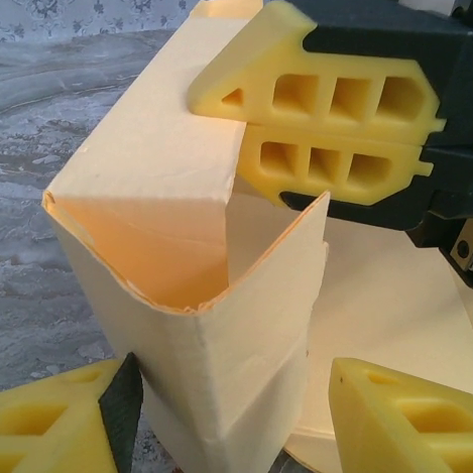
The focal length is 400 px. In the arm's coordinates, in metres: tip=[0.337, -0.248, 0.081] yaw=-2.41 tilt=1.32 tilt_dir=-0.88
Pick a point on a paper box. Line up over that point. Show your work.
Paper box: pixel (171, 191)
Spot straight below the gripper: (232, 380)
Error right in the picture ≈ -0.018 m
Error up in the picture ≈ 0.017 m
Picture right, in the arm's axes = (cos(yaw), sin(yaw)) = (cos(-2.41), sin(-2.41)) = (-0.744, -0.668)
Picture up, in the arm's axes = (-sin(yaw), cos(yaw)) = (0.668, -0.744)
Move = error right × picture right + error up × picture up = -0.018 × (-0.744, -0.668) + 0.017 × (0.668, -0.744) = (0.025, -0.001) m
New position = tip + move = (0.337, -0.248) + (0.025, -0.001) = (0.362, -0.249) m
Distance to move = √(0.025² + (-0.001)²) = 0.025 m
Lined up to begin with (within 0.02 m)? 0.025 ≥ 0.02, so no
